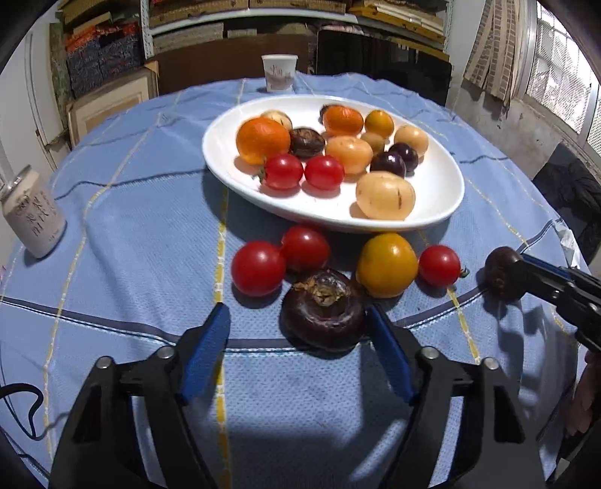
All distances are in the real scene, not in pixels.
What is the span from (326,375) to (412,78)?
2.20 meters

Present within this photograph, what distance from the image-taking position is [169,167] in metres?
0.22

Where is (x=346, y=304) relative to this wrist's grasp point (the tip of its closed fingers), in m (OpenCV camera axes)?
(0.025, -0.007, -0.019)

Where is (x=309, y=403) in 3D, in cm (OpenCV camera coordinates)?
(0.6, 7.8, 9.7)

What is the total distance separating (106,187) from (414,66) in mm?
2187

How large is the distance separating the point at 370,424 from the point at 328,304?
7.0 centimetres

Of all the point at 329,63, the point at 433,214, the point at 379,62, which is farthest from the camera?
the point at 329,63

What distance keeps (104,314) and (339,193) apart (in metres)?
0.20

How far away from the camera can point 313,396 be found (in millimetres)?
100

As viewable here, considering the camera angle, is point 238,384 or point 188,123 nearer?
point 238,384

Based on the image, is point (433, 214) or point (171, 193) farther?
point (171, 193)

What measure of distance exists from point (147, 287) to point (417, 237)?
20.4 centimetres

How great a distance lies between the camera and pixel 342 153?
0.18 m

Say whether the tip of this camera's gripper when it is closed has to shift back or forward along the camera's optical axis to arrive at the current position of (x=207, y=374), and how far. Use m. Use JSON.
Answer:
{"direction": "back", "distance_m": 0.052}

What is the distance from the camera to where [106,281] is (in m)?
0.13

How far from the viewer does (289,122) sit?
0.21m

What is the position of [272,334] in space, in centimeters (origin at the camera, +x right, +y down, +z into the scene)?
(-1.4, 4.7, 12.1)

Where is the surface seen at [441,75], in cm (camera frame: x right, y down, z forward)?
(104.4, -124.6, 105.8)

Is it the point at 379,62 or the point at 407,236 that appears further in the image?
the point at 379,62

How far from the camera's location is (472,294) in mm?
135

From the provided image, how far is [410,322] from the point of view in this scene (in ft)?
0.41

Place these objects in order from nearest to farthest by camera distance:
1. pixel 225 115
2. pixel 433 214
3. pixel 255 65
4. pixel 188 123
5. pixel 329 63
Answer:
pixel 433 214, pixel 225 115, pixel 188 123, pixel 255 65, pixel 329 63

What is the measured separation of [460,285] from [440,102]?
1817mm

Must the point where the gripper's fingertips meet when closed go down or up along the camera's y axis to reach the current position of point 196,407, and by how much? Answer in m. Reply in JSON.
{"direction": "down", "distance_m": 0.047}

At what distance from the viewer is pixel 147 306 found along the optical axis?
0.391ft

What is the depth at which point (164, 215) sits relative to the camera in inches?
6.76

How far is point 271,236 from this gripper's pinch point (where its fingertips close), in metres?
0.06
